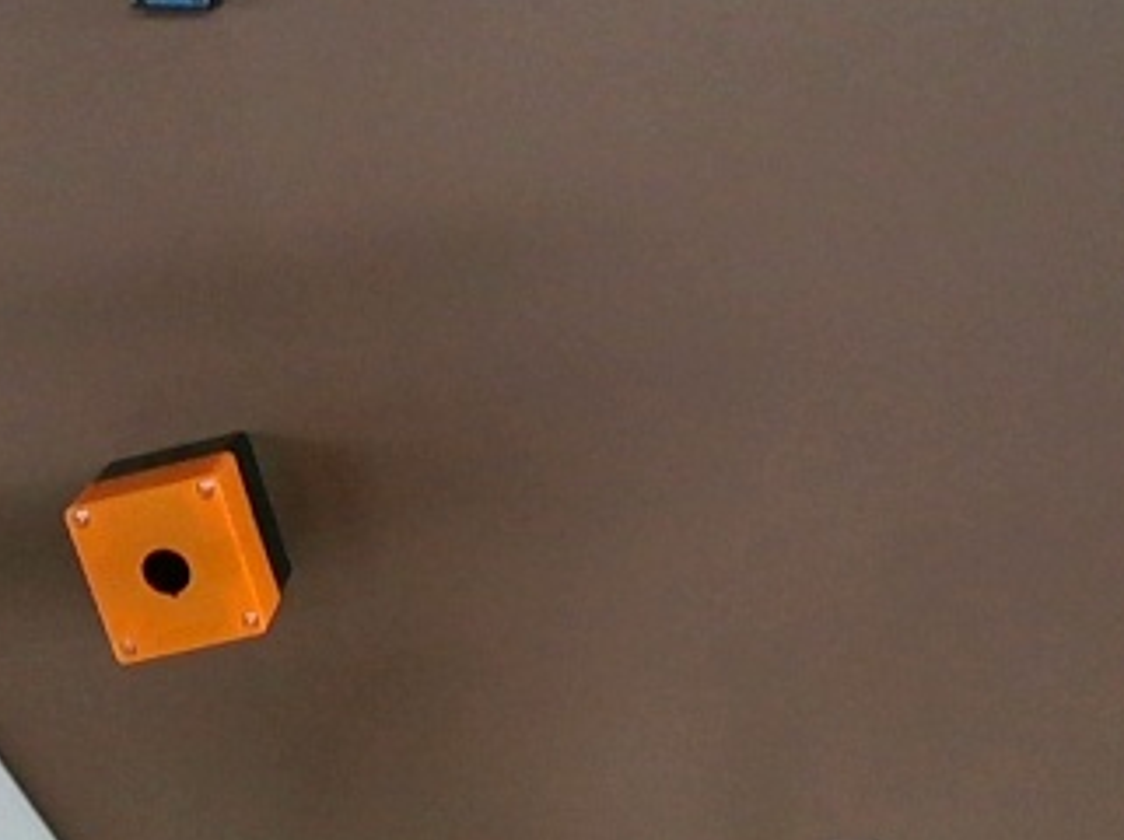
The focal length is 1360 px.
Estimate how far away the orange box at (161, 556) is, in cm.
60.7
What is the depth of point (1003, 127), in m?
0.60
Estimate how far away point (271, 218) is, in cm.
61.9
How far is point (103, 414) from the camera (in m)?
0.65
